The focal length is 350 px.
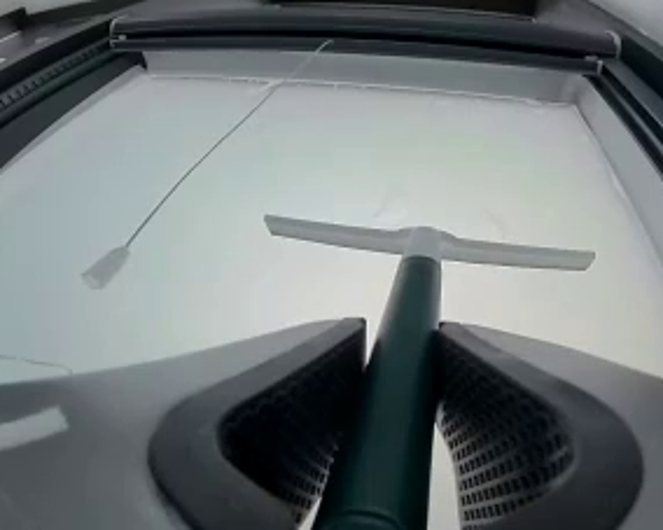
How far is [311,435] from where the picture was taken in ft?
0.292

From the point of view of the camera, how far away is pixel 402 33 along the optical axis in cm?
35.7

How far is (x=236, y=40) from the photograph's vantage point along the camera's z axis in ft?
1.379

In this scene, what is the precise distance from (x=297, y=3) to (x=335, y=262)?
107.6 centimetres

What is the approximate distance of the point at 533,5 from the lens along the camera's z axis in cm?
71.7

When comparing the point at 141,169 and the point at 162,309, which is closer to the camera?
the point at 162,309

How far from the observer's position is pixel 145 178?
1.174ft

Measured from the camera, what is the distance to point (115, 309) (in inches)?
10.16

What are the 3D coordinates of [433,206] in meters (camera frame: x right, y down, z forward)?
(0.085, -0.047, 0.290)

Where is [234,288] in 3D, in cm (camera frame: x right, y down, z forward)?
(-6.8, 1.8, 26.2)

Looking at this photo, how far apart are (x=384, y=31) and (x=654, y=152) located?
0.331 m

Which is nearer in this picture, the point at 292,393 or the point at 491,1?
the point at 292,393

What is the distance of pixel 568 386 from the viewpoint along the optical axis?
0.063 metres

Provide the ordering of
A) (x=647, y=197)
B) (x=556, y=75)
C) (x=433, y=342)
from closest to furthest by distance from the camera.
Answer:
1. (x=433, y=342)
2. (x=647, y=197)
3. (x=556, y=75)

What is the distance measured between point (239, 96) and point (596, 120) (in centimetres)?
47.5

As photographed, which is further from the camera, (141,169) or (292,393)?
(141,169)

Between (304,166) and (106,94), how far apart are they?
41.3 centimetres

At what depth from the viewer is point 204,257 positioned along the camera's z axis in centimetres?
28.2

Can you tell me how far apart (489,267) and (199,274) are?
212 millimetres

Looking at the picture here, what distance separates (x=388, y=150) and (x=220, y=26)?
0.310 metres

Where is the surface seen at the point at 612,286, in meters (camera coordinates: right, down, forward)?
(0.200, 0.027, 0.215)

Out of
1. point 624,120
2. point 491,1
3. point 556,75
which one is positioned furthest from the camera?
point 491,1

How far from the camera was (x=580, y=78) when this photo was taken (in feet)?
1.110
